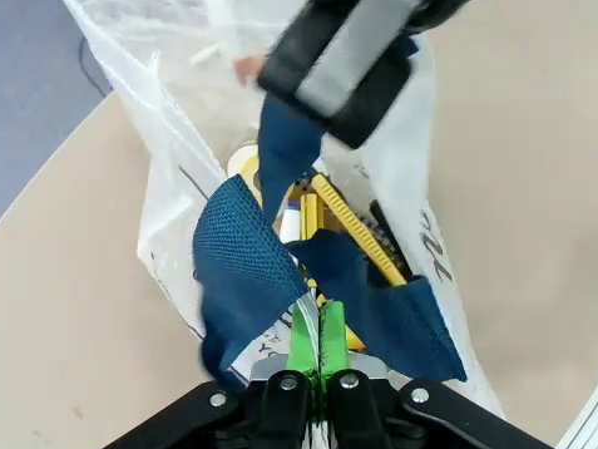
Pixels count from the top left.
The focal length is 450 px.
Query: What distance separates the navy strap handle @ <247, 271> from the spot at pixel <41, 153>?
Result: about 1443 mm
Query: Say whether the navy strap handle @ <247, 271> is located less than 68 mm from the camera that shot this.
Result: no
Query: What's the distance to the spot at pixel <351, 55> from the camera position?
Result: about 85 mm
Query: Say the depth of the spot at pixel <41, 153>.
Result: about 1311 mm
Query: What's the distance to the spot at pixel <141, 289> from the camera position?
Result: about 396 mm
